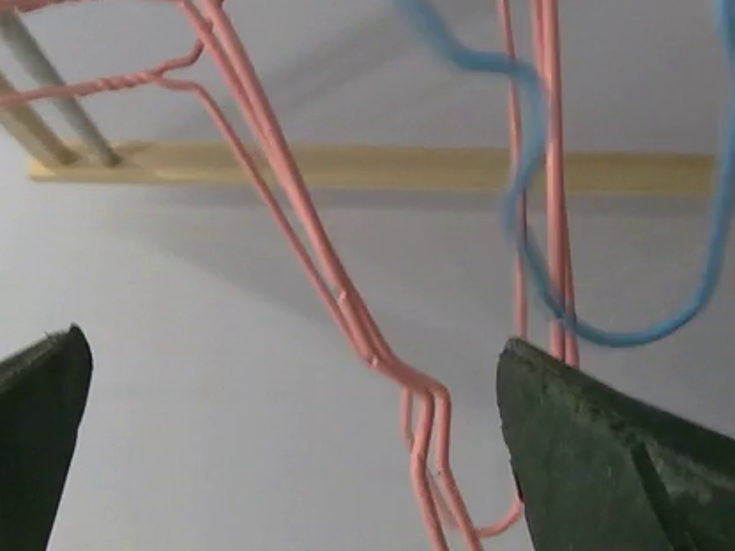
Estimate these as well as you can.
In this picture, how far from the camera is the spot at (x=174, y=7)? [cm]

46.3 cm

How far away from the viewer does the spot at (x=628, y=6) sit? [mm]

517 mm

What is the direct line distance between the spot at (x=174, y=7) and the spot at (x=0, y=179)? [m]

0.166 m

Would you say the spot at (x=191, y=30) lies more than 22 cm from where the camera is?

yes

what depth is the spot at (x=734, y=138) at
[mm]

472 mm

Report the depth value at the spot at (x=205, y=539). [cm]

41.9 cm

